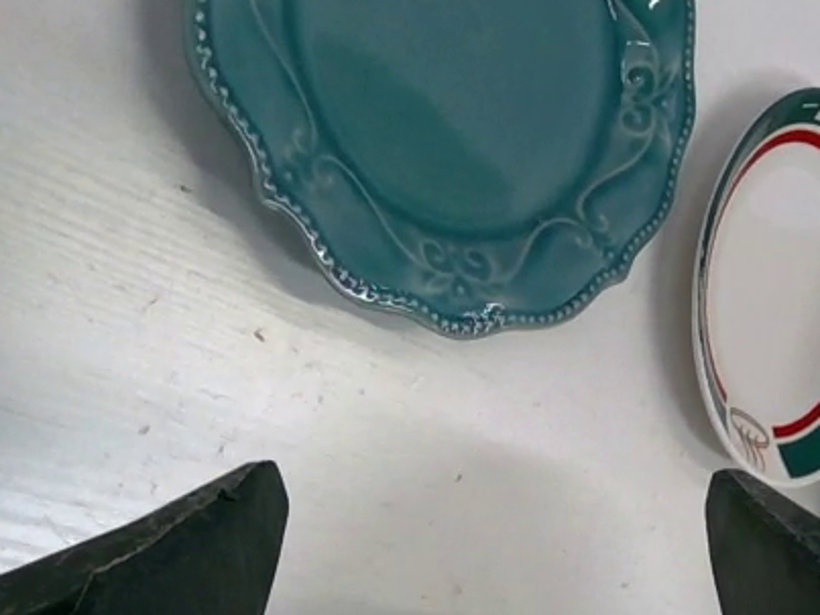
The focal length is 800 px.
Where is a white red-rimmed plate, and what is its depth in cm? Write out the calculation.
Pixel: (790, 288)
Opposite edges: (801, 90), (801, 485)
Apparent span = 485 - 90 = 395 px
Physical span ≈ 19.6 cm
Depth = focal length * physical span / apparent span = 800 * 19.6 / 395 = 39.7 cm
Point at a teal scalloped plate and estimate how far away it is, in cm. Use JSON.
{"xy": [456, 82], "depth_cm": 27.0}
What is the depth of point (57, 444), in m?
0.212
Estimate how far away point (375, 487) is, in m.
0.278
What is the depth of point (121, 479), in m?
0.224
